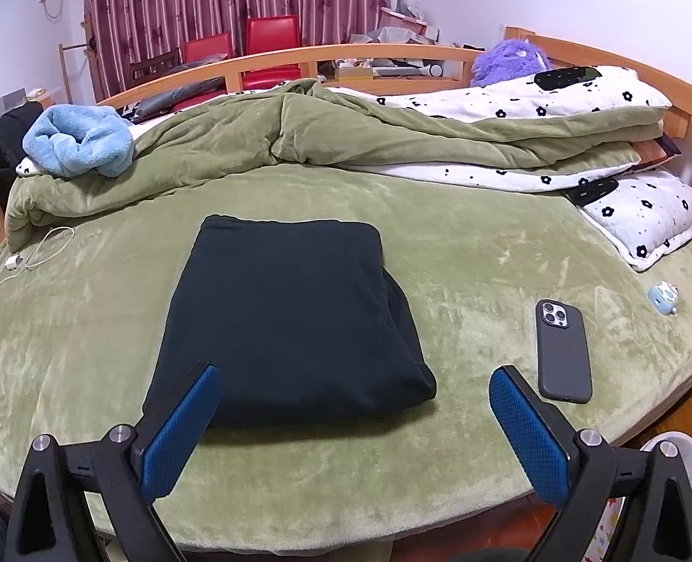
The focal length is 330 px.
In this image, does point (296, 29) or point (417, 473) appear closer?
point (417, 473)

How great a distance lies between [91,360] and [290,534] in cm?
35.7

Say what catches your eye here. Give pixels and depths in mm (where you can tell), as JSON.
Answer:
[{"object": "small blue toy", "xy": [663, 297]}, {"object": "dark phone", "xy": [562, 351], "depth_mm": 326}, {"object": "dark garment", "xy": [291, 317], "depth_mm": 333}, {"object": "green bed cover", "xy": [480, 275], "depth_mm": 431}]

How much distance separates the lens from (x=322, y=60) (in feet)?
3.16

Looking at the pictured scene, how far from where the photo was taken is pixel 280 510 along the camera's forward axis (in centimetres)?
23.5

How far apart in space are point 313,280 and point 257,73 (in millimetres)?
1922

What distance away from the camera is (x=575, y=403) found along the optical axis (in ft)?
0.93

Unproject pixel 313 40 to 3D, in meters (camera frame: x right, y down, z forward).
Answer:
(-0.263, -1.799, 1.942)

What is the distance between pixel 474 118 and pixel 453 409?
2.137 feet

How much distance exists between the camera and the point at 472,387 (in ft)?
1.02

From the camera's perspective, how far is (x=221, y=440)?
0.926 ft

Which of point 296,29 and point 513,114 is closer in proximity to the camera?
point 513,114

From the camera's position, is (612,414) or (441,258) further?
(441,258)

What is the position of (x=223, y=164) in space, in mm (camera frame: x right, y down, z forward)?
(-296, -278, 704)

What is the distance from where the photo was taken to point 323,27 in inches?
74.17

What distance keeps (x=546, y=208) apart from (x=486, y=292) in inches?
12.77

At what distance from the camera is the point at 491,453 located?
0.855 ft

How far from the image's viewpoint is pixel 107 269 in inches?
19.65
